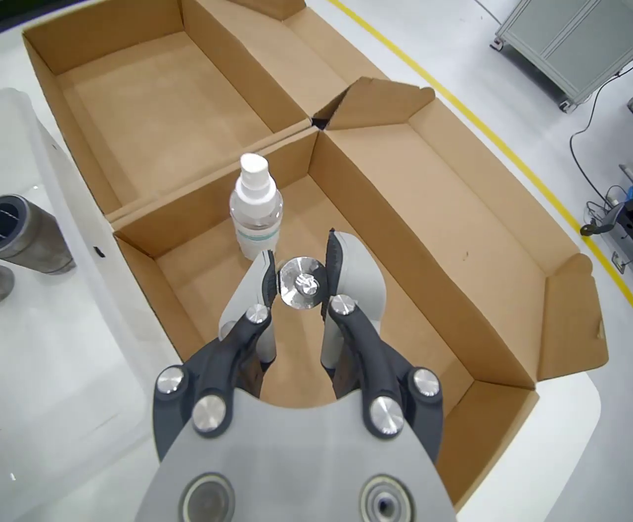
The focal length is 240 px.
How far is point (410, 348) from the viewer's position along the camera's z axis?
25.4 cm

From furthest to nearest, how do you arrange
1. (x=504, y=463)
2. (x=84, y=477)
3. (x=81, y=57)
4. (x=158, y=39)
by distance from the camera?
(x=158, y=39)
(x=81, y=57)
(x=504, y=463)
(x=84, y=477)

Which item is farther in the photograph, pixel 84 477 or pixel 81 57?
pixel 81 57

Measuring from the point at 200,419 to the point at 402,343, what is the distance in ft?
0.81

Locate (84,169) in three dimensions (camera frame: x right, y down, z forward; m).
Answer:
(-0.201, -0.075, 0.203)

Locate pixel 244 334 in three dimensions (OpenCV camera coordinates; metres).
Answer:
(-0.022, 0.028, 0.081)

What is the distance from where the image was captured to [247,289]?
10.1 cm

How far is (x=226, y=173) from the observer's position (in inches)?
8.37

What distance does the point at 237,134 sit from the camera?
1.002ft

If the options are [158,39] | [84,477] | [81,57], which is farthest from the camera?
[158,39]

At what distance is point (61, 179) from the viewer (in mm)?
165

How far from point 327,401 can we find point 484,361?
167 millimetres

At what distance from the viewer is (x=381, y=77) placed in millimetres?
400

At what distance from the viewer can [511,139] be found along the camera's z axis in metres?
1.51

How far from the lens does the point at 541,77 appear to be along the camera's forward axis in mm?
2009

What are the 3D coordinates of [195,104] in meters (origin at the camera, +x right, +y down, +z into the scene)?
(-0.151, -0.200, 0.311)

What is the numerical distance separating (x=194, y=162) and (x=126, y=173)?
7.6 cm

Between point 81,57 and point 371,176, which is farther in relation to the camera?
point 81,57

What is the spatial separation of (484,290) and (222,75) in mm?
436

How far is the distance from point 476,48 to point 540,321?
2847 mm

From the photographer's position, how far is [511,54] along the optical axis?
6.720 ft

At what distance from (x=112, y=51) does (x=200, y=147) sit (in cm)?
23.1
